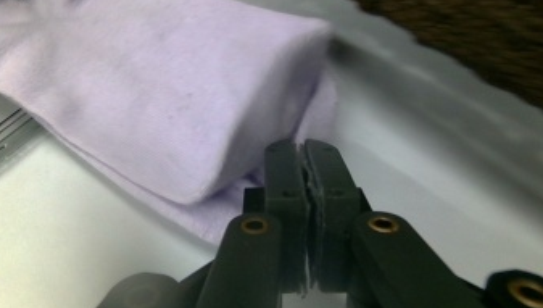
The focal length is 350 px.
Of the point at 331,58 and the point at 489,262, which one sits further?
the point at 331,58

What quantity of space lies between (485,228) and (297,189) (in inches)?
2.64

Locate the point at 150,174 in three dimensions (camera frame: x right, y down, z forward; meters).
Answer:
(-0.035, 0.006, 0.102)

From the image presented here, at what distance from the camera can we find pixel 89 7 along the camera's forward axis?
148mm

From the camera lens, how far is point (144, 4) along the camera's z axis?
14.5 cm

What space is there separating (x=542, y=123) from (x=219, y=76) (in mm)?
107

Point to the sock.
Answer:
(153,76)

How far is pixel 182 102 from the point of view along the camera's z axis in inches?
4.39

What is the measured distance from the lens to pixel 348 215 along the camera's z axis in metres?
0.072

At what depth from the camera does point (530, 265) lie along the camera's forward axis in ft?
0.327

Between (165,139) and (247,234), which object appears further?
(165,139)

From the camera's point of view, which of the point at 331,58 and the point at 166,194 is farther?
the point at 331,58

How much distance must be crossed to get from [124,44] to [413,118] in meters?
0.112

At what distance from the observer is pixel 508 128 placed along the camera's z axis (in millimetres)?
116

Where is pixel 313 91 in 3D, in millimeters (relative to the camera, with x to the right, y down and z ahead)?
(14, -20, 114)

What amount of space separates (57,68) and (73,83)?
1.1 cm

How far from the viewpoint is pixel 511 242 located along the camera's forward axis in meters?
0.103

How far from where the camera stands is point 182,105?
0.111m
